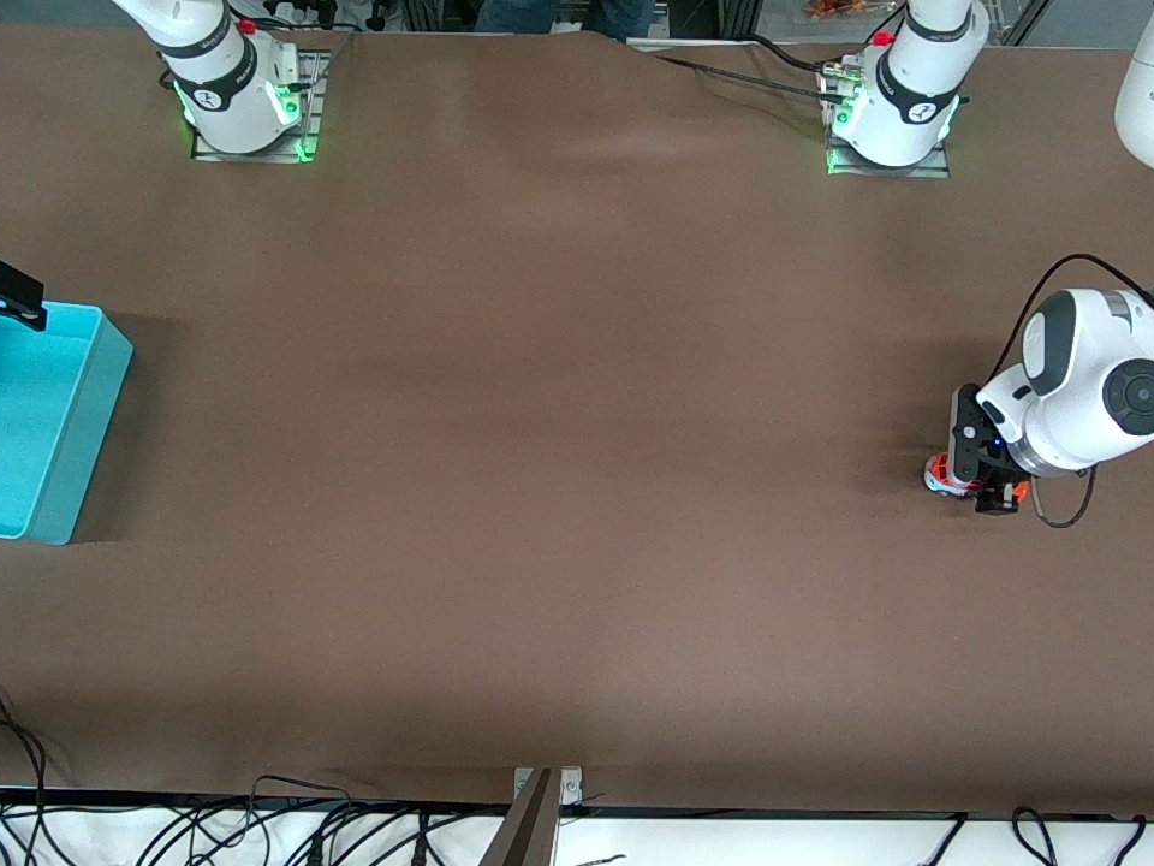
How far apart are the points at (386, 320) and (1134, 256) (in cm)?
113.9
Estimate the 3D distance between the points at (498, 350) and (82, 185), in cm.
72.3
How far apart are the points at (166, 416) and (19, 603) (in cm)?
30.2
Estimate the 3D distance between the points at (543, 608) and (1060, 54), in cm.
125.4
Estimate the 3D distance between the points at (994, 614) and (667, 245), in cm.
68.1
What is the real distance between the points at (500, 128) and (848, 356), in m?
0.65
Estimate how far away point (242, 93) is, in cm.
116.8
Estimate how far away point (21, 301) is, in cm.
64.0
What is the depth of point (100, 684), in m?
1.00
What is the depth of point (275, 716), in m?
0.98
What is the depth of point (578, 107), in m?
1.26
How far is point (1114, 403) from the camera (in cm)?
71.4
